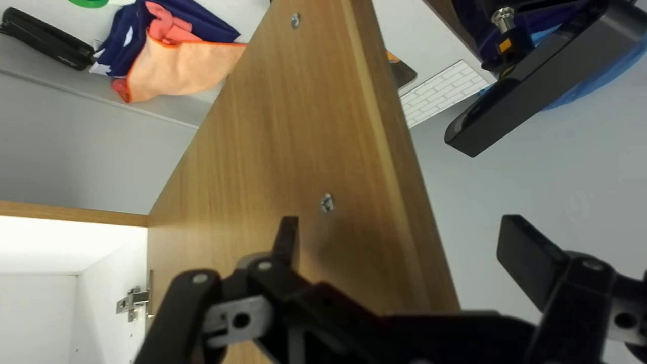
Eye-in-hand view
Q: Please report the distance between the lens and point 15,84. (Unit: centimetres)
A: About 76.3 cm from the camera.
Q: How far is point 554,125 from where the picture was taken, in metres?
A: I'd estimate 1.250 m.
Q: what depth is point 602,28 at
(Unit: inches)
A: Somewhere near 9.6 in.
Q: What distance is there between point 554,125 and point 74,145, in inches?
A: That's roughly 54.9 in.
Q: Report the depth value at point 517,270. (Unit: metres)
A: About 0.144 m.
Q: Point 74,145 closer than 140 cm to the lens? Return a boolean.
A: True
